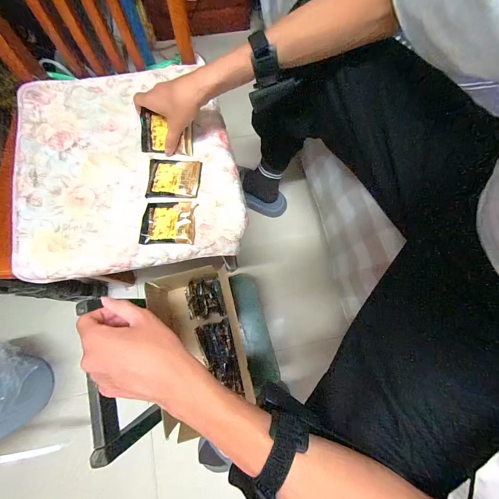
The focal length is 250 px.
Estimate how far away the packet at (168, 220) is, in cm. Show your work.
Endpoints: (141, 222), (195, 222)
Actual size ~ 9.0 cm
Size in pixels = 195 - 141 = 54 px
Distance from the camera = focal length * actual size / size in pixels = 250 * 9.0 / 54 = 41.7 cm
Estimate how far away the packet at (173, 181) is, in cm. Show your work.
Endpoints: (148, 178), (200, 178)
Actual size ~ 9.3 cm
Size in pixels = 200 - 148 = 52 px
Distance from the camera = focal length * actual size / size in pixels = 250 * 9.3 / 52 = 44.7 cm
